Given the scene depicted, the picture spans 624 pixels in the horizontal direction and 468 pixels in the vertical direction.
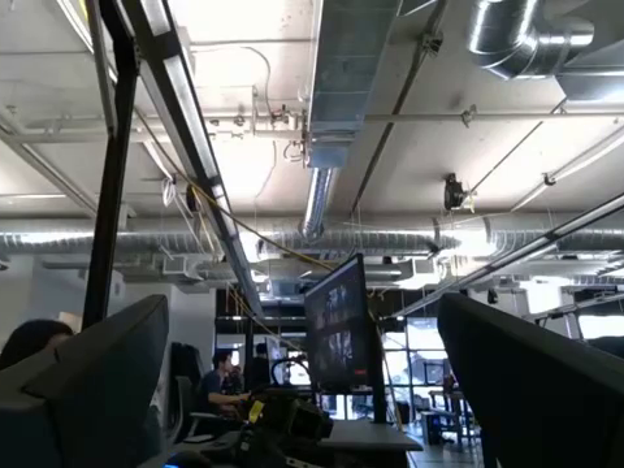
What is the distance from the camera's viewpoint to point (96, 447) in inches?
2.70

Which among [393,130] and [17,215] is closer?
[393,130]

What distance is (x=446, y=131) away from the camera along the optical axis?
3.007 meters

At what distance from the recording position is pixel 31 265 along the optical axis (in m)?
4.649

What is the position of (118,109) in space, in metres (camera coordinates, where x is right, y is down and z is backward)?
(-0.403, -0.260, -0.848)

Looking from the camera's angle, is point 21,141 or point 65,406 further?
point 21,141

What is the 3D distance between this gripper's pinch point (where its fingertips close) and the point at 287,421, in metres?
0.596

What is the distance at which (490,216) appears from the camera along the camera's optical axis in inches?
161.93

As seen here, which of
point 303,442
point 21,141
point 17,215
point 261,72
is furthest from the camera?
point 17,215

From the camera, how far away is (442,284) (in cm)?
492.9

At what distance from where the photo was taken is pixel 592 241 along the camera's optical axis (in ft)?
12.974

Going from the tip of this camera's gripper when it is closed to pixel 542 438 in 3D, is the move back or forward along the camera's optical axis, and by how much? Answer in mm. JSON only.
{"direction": "back", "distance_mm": 33}

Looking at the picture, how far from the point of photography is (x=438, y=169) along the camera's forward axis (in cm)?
349.8

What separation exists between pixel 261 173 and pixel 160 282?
8.129 ft

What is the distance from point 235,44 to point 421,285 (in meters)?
3.558

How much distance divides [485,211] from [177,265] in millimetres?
3280

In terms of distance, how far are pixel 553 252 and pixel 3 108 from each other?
4629 mm

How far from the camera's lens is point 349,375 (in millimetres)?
1353

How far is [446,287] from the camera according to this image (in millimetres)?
4942

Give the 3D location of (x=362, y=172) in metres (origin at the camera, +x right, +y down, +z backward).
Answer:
(0.397, -0.504, -3.530)

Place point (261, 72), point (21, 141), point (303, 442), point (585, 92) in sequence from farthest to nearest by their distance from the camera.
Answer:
point (21, 141), point (261, 72), point (585, 92), point (303, 442)

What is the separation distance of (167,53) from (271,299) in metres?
3.900

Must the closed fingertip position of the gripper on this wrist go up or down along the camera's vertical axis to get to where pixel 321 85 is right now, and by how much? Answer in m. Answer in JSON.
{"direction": "up", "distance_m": 0.721}

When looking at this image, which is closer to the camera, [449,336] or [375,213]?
[449,336]

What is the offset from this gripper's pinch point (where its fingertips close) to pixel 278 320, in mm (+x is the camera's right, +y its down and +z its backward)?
(-399, 995, -4852)

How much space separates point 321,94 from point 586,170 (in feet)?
8.206

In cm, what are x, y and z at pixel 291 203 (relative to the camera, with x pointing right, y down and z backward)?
(-19.3, -27.6, -385.8)
